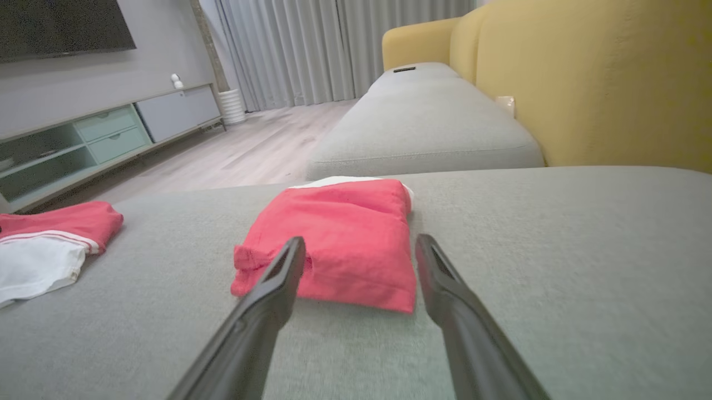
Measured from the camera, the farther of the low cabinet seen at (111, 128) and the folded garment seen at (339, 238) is the low cabinet.
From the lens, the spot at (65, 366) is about 0.210 metres away.
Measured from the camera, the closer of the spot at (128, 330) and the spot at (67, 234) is the spot at (128, 330).
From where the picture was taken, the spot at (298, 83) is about 3.715 metres away.
